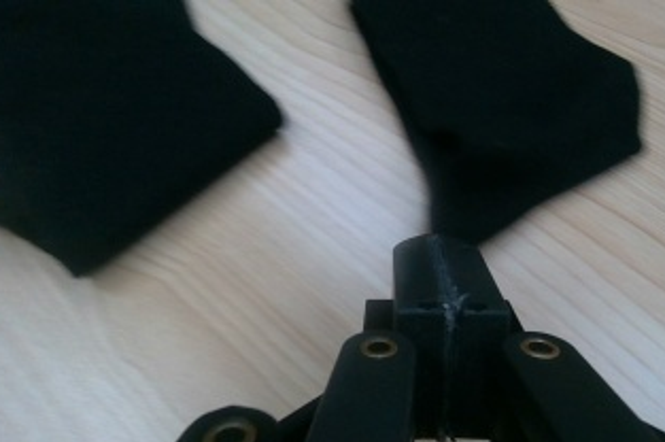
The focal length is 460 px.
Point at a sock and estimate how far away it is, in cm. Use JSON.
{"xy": [517, 98], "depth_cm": 16.8}
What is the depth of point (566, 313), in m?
0.143
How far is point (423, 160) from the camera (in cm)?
16.3
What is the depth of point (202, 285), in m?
0.139
